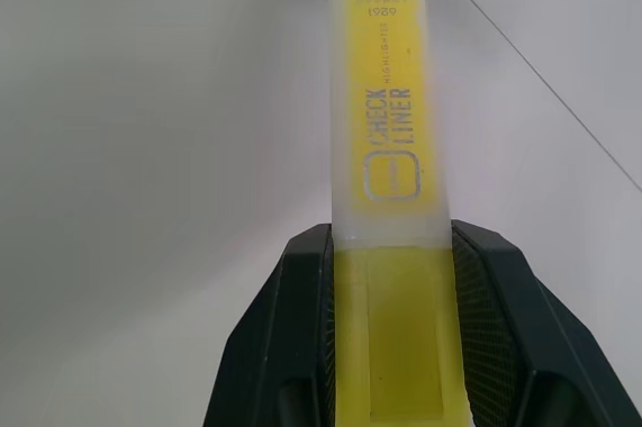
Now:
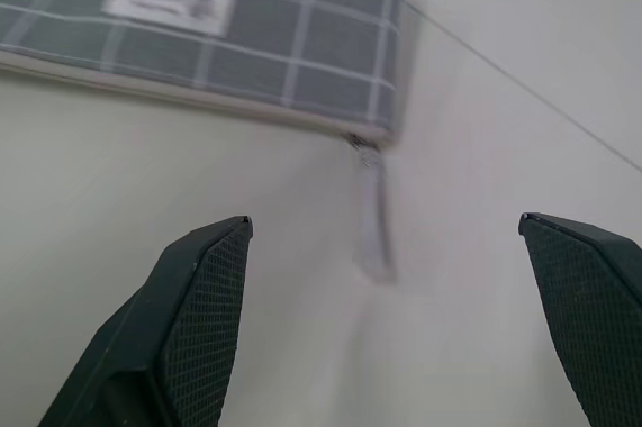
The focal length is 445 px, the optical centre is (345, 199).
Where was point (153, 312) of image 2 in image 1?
on the gripper
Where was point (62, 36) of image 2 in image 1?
out of view
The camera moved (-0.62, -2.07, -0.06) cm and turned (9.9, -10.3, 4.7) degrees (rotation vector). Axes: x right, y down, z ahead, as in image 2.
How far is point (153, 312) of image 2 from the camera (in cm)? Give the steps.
Same point in image 1: it moves with the camera, so can't triangulate
Estimated depth ~ 6.3 cm
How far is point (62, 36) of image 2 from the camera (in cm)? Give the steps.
Same point in image 1: out of view, so can't triangulate
Estimated depth ~ 19.0 cm
